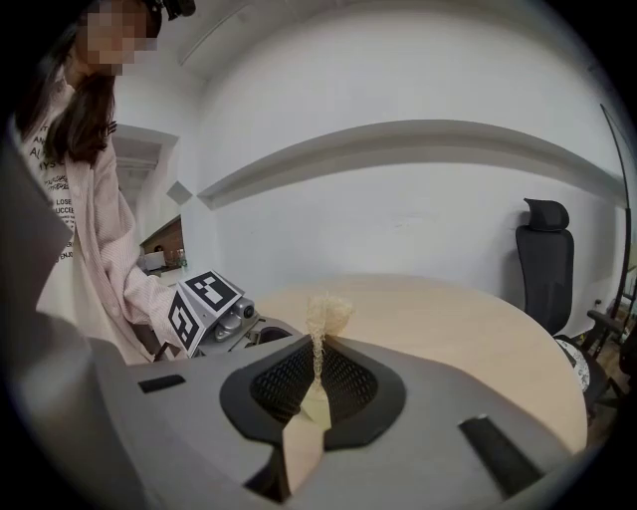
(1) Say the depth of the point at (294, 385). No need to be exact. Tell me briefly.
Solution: About 7 centimeters from the camera.
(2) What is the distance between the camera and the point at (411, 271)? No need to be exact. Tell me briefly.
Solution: About 74 centimeters from the camera.
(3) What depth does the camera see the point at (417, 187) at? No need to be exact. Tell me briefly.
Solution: 65 centimeters, roughly.
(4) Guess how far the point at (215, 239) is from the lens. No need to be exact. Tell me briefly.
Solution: 127 centimeters or so.
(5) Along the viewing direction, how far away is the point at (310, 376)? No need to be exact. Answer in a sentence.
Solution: That's 9 centimeters.
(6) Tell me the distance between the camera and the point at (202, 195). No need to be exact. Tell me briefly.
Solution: 114 centimeters from the camera.
